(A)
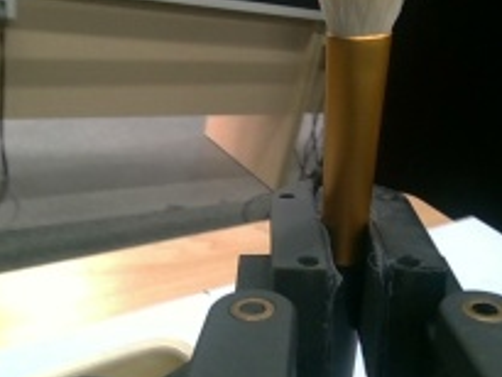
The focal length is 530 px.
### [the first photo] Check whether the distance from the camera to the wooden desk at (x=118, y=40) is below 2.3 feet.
no

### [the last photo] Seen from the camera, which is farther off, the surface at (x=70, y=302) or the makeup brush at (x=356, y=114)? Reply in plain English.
The surface at (x=70, y=302) is the more distant one.

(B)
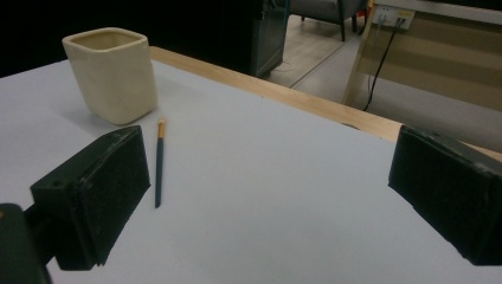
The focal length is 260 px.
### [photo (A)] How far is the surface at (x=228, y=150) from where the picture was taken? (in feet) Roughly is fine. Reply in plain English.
8 feet or so.

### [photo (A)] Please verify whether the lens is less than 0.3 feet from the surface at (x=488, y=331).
yes

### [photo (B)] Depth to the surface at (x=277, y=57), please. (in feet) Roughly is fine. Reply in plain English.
Somewhere near 7 feet.

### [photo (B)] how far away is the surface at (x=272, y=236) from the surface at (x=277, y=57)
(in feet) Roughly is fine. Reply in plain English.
7 feet or so.

